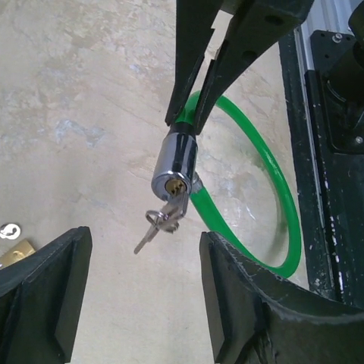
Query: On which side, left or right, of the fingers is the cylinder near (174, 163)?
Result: Right
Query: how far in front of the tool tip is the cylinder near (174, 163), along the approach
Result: 1.6 in
